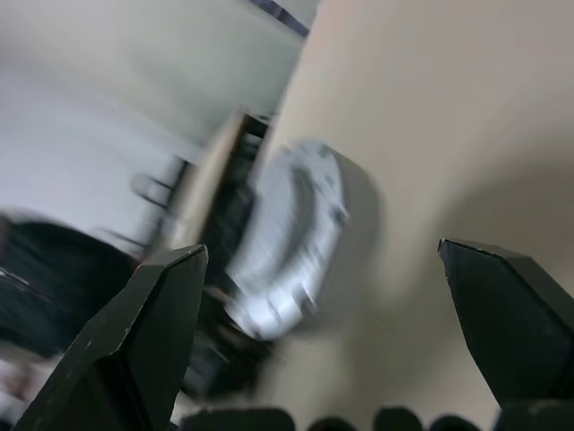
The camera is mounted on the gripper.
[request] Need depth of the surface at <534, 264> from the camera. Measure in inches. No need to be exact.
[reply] 3 in
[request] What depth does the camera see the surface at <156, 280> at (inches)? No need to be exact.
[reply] 3 in
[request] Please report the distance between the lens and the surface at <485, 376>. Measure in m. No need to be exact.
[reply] 0.08 m
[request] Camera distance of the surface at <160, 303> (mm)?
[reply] 69 mm
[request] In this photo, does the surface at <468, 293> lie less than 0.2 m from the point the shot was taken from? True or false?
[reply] True
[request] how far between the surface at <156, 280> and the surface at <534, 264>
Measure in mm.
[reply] 80 mm
